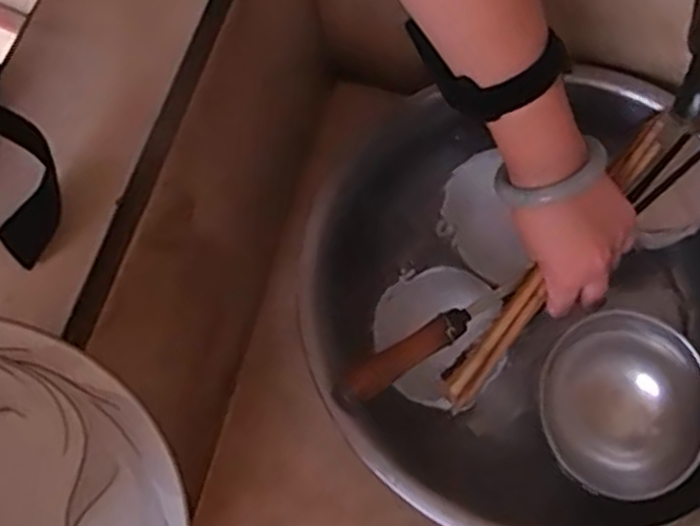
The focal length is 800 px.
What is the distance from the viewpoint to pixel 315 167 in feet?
2.189

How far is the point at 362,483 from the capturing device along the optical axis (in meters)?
0.616

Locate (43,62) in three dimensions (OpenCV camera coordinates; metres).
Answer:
(-0.174, -0.116, 0.473)

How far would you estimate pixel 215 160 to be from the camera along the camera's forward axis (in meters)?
0.516

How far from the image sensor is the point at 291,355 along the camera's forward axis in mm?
642

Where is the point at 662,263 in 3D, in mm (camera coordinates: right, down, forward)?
(253, 0, 624)

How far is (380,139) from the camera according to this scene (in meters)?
0.690

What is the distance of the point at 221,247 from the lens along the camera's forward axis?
56.2cm

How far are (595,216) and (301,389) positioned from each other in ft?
0.884

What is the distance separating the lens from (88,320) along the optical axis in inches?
16.70

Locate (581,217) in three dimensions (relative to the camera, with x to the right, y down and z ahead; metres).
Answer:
(0.150, -0.030, 0.502)

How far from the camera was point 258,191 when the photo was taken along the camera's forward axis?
589 millimetres

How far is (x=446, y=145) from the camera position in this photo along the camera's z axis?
2.215ft

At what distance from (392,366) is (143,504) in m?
0.193
